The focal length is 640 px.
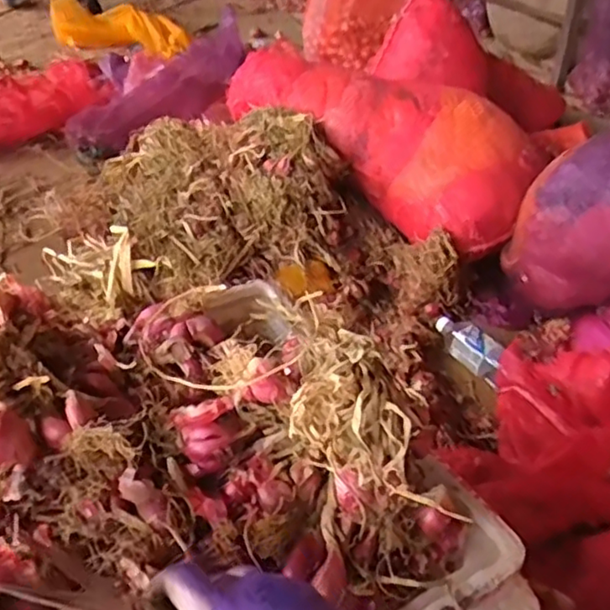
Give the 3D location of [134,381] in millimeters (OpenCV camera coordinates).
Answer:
(-135, 60, 503)

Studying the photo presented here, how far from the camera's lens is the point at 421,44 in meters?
1.485

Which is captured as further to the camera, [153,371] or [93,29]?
[93,29]

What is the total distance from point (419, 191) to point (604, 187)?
0.365 m

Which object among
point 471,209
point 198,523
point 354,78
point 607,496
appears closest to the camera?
point 198,523

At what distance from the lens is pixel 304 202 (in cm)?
130.2

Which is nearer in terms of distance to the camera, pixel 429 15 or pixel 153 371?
pixel 153 371

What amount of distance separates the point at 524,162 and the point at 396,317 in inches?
16.26

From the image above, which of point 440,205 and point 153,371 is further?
point 440,205

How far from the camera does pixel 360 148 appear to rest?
1345mm

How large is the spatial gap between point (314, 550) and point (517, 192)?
0.991 metres

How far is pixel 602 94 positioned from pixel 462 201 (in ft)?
4.749

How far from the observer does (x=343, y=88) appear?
4.581 feet

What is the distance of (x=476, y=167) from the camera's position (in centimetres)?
127.9

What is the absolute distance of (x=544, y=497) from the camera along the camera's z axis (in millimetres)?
798

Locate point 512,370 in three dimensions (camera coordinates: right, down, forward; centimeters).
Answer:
(35.3, 11.2, 108.5)

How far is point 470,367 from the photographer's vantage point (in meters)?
1.223

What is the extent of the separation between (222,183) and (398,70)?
0.570 metres

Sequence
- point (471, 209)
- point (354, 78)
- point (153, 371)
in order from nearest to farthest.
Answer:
point (153, 371) → point (471, 209) → point (354, 78)

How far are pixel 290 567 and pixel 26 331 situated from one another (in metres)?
0.267

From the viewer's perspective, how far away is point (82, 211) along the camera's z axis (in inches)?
57.69

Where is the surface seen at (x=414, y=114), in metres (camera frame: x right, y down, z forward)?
(0.229, -0.400, 1.336)

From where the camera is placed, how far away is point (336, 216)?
135.4cm
